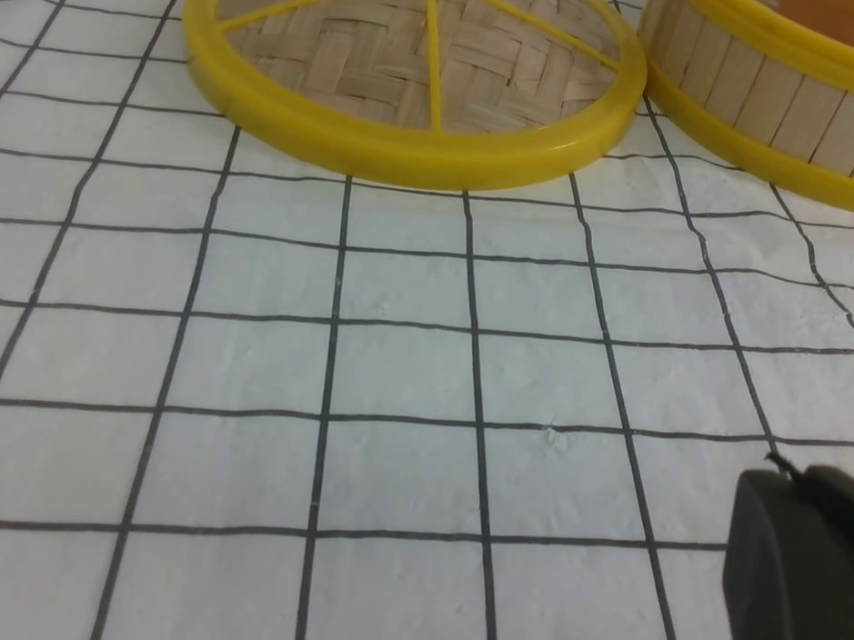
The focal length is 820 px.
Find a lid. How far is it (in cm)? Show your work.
Location: (418, 77)
Edge pixels: (198, 88), (643, 88)
Apparent size = 643 - 198 = 445 px
True size ≈ 20.2 cm
Distance from the camera = focal length * true size / apparent size = 820 * 20.2 / 445 = 37.2 cm
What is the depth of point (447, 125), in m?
0.336
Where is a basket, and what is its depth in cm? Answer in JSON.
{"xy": [828, 123], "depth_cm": 34.9}
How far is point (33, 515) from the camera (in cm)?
21.0
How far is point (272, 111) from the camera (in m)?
0.327
